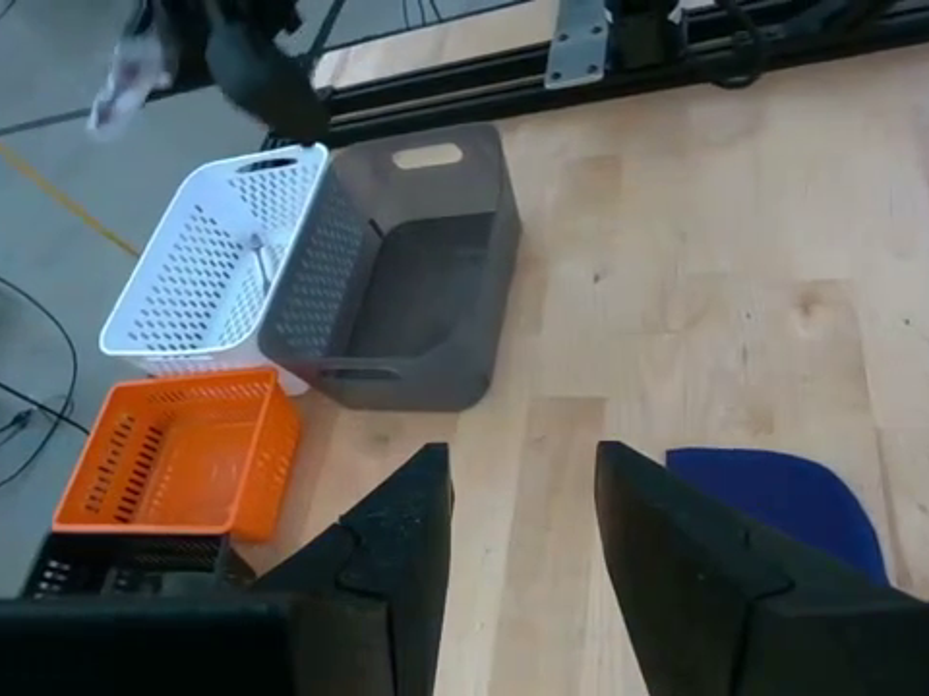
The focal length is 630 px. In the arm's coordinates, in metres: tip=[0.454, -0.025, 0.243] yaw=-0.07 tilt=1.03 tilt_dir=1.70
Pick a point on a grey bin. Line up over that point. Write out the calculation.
Grey bin: at (388, 306)
Spot straight below the gripper: (645, 688)
Error right in the picture ~ -0.146 m
Error up in the picture ~ 0.269 m
Picture right, in the arm's axes = (cos(yaw), sin(yaw)) = (cos(-0.07), sin(-0.07)) = (0.998, -0.070)
Picture up, in the arm's axes = (-sin(yaw), cos(yaw)) = (0.070, 0.998)
Move = error right * picture right + error up * picture up = -0.146 * (0.998, -0.070) + 0.269 * (0.070, 0.998) = (-0.127, 0.279) m
New position = tip + move = (0.454, -0.025) + (-0.127, 0.279) = (0.327, 0.254) m
Length of the move = sqrt((-0.127)**2 + 0.279**2) = 0.307 m
Lined up before moving (within 0.02 m)? 0.307 >= 0.02, so no
